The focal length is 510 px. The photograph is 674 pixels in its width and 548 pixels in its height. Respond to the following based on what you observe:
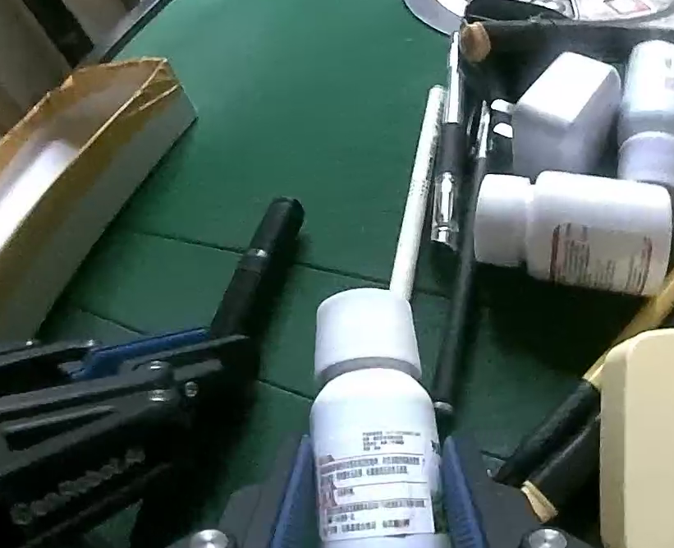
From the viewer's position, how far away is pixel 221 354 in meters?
0.16

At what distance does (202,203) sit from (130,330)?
2.85 inches

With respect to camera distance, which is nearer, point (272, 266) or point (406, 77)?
point (272, 266)

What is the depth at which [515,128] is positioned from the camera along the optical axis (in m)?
0.16

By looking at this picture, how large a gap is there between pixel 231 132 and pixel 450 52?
4.99 inches

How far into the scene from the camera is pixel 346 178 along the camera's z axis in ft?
0.73

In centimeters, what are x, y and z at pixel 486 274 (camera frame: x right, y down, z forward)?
(5.2, 0.0, 17.1)

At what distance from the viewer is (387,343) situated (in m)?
0.13

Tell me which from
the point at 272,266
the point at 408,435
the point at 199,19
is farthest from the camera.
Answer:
the point at 199,19

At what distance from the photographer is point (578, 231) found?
13.4 centimetres

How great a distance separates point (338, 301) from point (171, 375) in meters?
0.05

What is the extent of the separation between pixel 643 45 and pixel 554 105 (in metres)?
0.07

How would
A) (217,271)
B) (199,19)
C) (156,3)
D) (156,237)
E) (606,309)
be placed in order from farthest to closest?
(156,3), (199,19), (156,237), (217,271), (606,309)

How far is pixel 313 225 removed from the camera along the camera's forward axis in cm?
21.3

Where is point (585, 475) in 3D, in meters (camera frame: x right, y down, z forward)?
(0.067, 0.054, 0.117)

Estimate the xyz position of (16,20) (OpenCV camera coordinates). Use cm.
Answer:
(-124.3, -98.9, 147.3)

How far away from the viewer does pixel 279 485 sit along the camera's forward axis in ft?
0.31

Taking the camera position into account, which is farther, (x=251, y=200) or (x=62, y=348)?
(x=251, y=200)

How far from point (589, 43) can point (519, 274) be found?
0.10m

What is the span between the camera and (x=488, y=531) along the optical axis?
7.6 centimetres

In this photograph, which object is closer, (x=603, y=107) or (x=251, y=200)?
(x=603, y=107)

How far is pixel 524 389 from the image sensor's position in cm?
14.6
